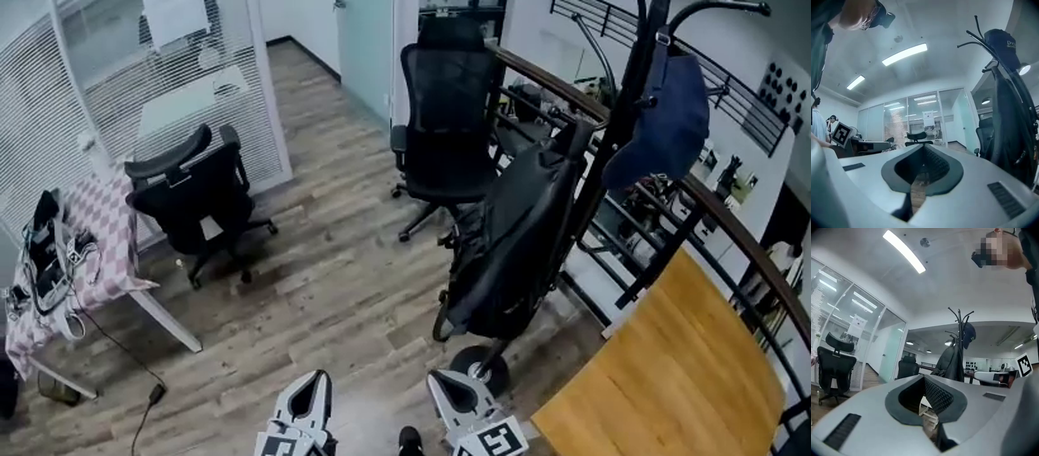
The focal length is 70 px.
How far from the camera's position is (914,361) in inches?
64.23

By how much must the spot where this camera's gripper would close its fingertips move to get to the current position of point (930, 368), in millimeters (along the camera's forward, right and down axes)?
(1450, 130, 600)

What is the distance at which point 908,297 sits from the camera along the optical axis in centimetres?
210.1

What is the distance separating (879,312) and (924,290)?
1.660 m

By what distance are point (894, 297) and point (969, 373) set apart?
9.186 ft

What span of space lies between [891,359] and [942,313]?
2.167 meters

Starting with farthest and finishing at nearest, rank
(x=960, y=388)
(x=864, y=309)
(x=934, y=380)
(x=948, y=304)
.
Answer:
1. (x=948, y=304)
2. (x=864, y=309)
3. (x=934, y=380)
4. (x=960, y=388)

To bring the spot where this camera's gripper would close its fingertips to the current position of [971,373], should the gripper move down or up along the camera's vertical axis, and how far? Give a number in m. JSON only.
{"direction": "down", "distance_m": 0.587}

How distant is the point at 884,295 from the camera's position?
4.868 feet

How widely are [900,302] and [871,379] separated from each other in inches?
110.24

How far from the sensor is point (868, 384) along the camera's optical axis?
1.374 meters

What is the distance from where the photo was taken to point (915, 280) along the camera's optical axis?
5.538 feet

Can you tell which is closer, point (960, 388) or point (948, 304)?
point (960, 388)

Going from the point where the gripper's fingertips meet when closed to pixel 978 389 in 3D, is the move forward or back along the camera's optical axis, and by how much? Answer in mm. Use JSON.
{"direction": "back", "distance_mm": 60}

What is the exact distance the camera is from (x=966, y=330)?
1.782ft

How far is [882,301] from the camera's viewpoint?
1461 millimetres

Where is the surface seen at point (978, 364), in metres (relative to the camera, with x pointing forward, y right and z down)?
(4.946, 4.732, 1.998)

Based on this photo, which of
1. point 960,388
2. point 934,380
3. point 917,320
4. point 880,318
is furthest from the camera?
point 917,320

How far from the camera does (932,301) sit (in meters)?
2.337

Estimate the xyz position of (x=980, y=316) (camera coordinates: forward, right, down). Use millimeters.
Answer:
(1332, 1365, -628)

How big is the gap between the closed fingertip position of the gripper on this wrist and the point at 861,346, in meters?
1.752

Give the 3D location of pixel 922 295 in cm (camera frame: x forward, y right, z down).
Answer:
(218.8, -10.0, -171.8)

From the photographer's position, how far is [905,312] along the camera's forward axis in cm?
220.2

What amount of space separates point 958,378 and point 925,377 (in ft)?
1.483

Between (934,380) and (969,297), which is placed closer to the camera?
(934,380)

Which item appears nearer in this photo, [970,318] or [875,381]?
[970,318]

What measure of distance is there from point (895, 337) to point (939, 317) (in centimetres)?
161.9
